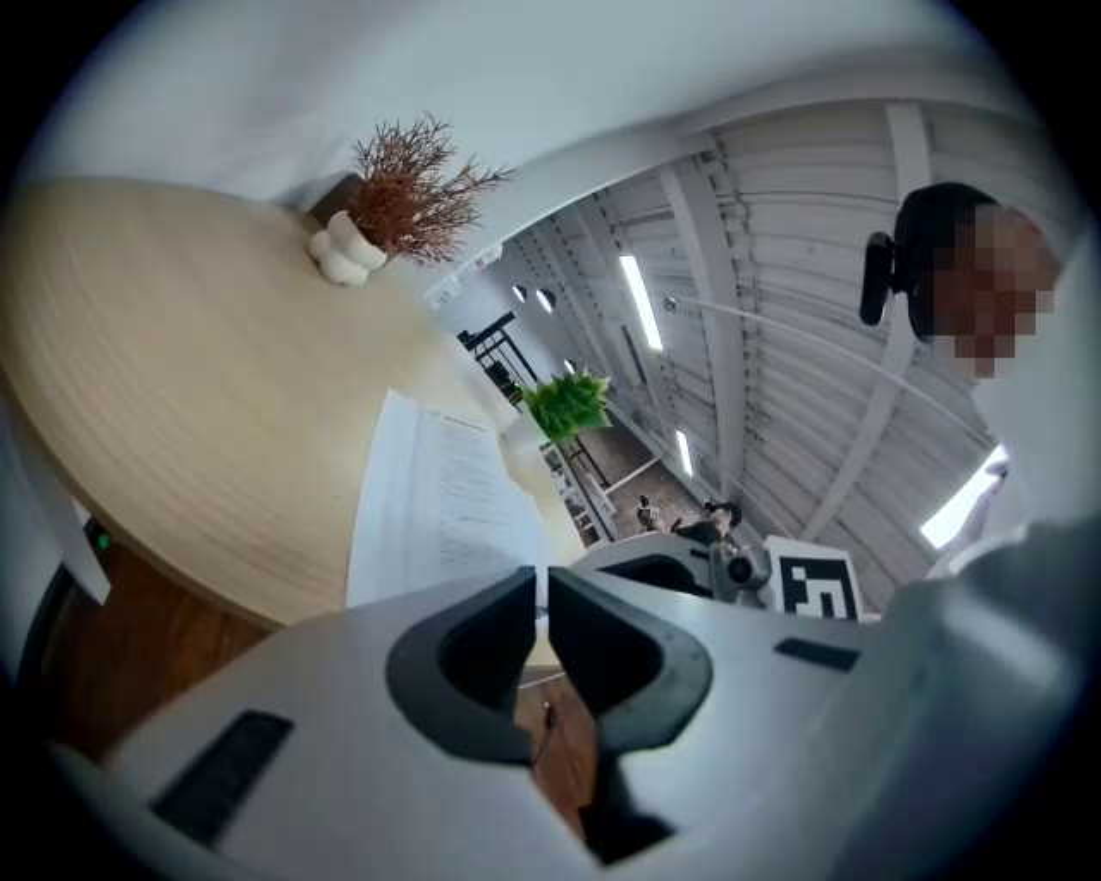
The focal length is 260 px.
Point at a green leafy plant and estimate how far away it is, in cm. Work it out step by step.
Location: (568, 405)
Endpoints: (533, 416), (605, 397)
Size in pixels = √((605 − 533)² + (416 − 397)²) = 74 px
Actual size ≈ 17.9 cm
Depth = focal length × actual size / size in pixels = 260 × 17.9 / 74 = 62.9 cm
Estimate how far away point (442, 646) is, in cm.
5.0
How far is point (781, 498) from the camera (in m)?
2.842
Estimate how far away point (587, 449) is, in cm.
449.4
